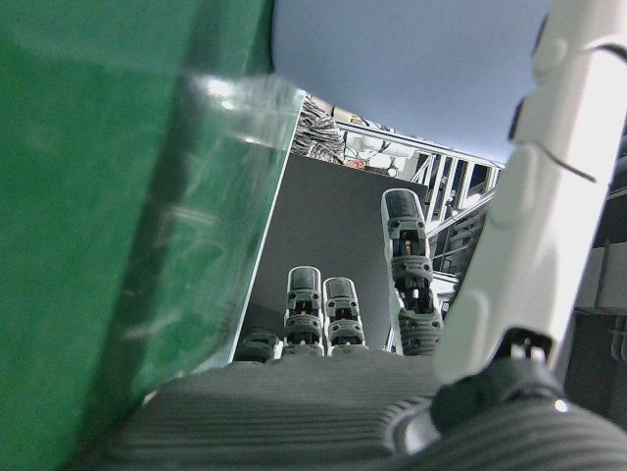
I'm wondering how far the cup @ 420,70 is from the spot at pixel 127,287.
8.2 centimetres

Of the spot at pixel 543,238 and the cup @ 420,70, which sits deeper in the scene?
The cup @ 420,70

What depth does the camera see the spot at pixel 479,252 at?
7.2 centimetres

